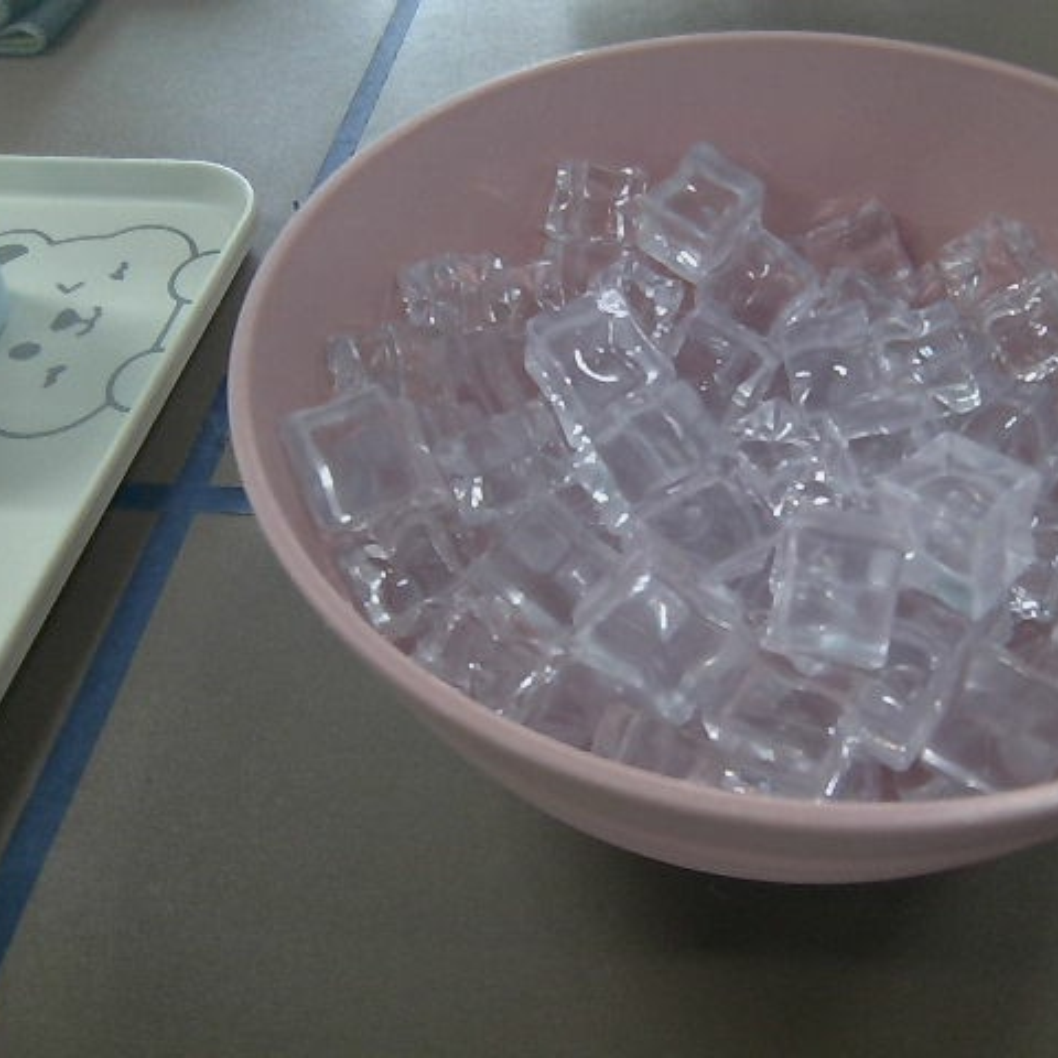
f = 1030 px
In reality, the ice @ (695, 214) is 3.1 centimeters wide.
